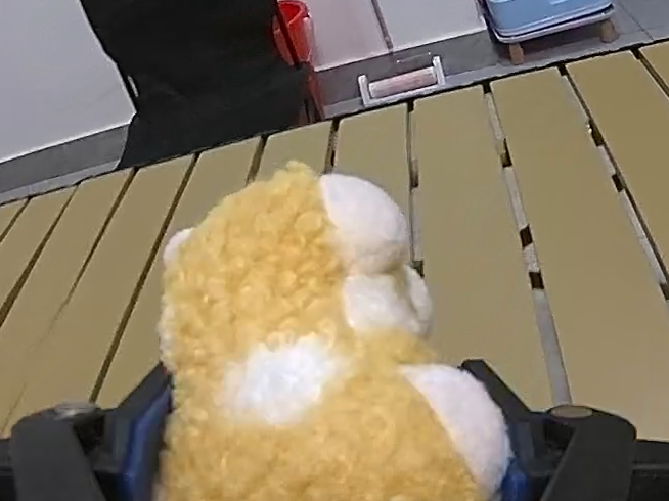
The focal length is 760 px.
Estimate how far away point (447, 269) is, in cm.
39.0
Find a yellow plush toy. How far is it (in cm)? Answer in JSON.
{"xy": [324, 453], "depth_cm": 9.5}
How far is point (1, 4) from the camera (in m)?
1.80
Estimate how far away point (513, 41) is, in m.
1.72
